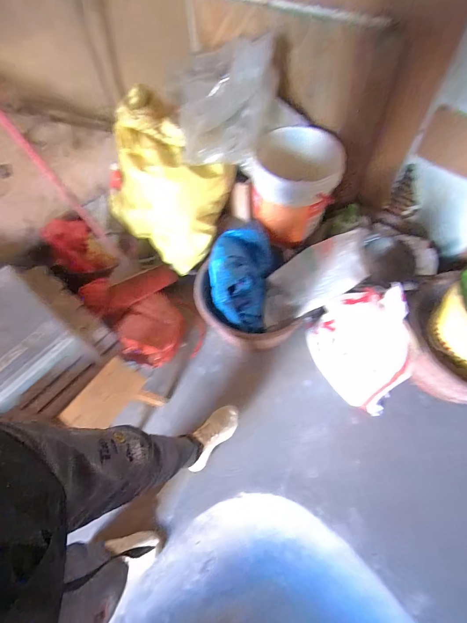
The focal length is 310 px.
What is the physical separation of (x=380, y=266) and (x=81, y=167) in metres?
1.327

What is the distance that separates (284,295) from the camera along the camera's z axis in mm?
1134

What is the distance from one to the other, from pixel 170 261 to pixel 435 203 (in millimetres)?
1061

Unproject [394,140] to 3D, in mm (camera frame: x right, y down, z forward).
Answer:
(553, -590, 1060)

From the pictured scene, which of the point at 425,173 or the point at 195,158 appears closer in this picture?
the point at 195,158

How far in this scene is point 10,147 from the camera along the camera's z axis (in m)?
1.020

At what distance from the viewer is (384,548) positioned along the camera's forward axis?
923mm

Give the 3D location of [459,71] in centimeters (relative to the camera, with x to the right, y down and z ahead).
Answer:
(64.6, -68.6, 87.9)

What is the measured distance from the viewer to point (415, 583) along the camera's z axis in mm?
873

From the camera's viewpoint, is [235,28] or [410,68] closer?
[410,68]

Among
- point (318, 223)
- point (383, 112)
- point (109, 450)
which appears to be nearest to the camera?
point (109, 450)

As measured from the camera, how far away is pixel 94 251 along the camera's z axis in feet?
4.423

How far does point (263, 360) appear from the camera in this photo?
1205 millimetres

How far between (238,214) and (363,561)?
132.0cm

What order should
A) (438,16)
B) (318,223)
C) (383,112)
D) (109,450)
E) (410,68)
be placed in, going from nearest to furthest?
(109,450)
(438,16)
(410,68)
(383,112)
(318,223)

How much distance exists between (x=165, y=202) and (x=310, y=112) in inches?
24.69

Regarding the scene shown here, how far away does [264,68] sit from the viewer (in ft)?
3.173

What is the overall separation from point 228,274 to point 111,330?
0.514m

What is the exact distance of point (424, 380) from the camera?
107.1 cm

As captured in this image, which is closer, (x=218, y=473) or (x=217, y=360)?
(x=218, y=473)

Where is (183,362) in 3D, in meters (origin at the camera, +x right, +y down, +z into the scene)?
(-0.206, 0.209, 1.257)

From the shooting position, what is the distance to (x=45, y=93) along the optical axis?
1.024 metres

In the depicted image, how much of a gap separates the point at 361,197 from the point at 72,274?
3.798ft
